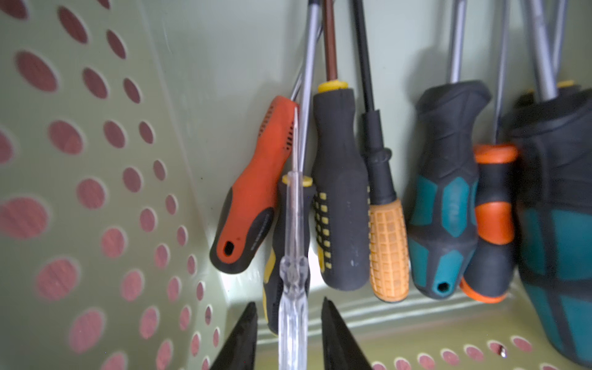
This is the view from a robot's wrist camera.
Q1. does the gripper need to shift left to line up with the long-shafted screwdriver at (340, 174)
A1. Nope.

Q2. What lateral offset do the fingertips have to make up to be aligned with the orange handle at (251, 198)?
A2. Left by 0.8 inches.

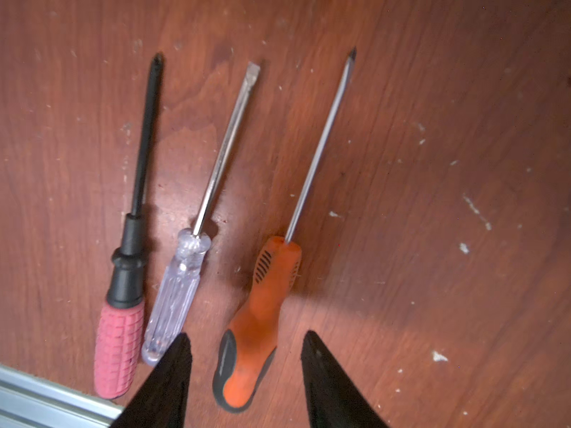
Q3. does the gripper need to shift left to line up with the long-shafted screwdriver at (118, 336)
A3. Yep.

